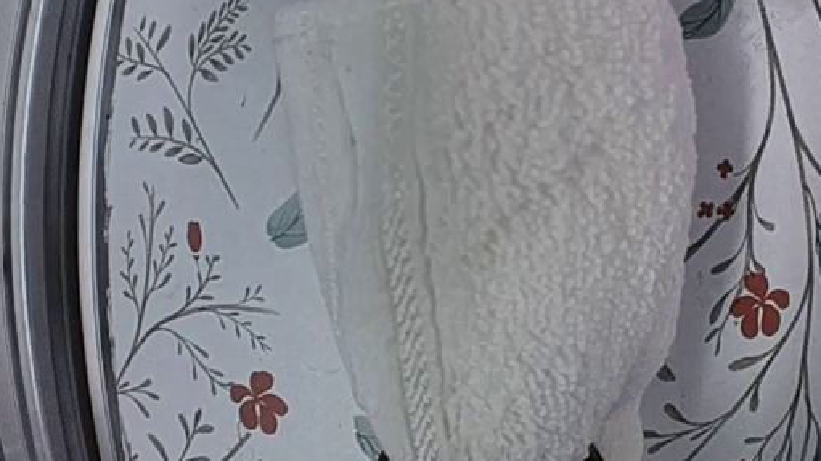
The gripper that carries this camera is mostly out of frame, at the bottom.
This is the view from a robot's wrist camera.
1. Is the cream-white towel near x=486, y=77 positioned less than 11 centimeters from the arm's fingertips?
Yes
